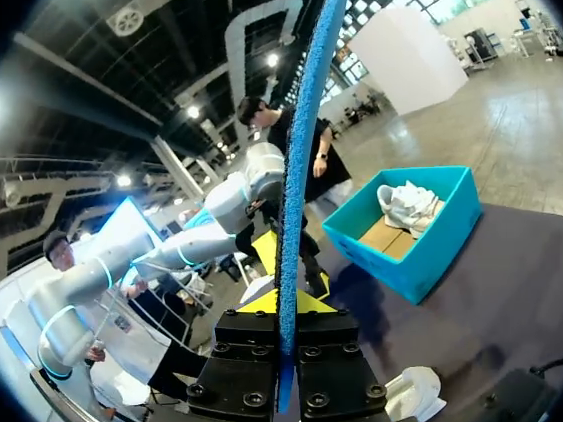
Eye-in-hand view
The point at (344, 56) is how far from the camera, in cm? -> 539.6
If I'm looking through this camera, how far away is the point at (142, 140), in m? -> 5.404
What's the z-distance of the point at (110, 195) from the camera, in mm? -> 5331
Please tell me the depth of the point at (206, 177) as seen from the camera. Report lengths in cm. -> 738.8
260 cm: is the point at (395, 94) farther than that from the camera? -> yes
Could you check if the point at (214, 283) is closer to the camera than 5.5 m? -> yes
